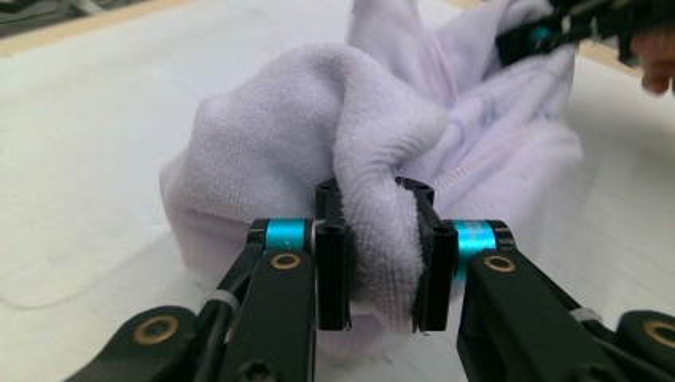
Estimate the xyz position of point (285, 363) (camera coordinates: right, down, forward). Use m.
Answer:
(-0.007, 0.024, 0.048)

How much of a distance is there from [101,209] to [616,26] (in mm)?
316

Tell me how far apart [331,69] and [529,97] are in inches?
4.97

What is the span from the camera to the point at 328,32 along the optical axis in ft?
1.112

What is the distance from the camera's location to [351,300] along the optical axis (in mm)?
88

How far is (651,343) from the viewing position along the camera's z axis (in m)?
0.053

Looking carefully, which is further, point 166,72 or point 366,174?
point 166,72

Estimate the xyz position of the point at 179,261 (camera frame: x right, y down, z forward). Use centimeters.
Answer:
(-7.9, 3.5, 17.0)

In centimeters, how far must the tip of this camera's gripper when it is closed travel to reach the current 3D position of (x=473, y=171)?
5.8

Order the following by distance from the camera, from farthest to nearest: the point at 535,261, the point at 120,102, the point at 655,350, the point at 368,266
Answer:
the point at 120,102, the point at 535,261, the point at 368,266, the point at 655,350

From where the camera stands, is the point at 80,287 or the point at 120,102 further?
the point at 120,102

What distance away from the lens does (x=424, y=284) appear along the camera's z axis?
8.1 centimetres

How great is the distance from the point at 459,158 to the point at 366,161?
79 mm

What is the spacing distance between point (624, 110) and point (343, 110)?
31.8cm

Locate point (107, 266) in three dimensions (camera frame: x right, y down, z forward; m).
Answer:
(-0.111, 0.036, 0.165)

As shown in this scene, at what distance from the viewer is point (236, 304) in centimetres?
6.6

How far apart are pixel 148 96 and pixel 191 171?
186 mm

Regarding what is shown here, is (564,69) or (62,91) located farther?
(62,91)

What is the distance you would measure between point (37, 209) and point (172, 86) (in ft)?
0.405

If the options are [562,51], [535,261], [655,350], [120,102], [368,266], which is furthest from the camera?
[120,102]

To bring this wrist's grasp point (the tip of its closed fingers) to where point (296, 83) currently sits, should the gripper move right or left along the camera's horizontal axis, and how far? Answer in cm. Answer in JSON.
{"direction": "left", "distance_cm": 2.2}

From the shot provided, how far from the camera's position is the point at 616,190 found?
0.232 m

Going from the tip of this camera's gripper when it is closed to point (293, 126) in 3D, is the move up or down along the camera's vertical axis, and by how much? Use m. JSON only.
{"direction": "up", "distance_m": 0.027}

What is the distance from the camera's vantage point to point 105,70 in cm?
26.6

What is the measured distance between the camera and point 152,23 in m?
0.320

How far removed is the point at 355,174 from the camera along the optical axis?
0.090 metres

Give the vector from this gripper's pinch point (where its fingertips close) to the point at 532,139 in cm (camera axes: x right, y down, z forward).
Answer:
(8.2, -3.2, 4.8)
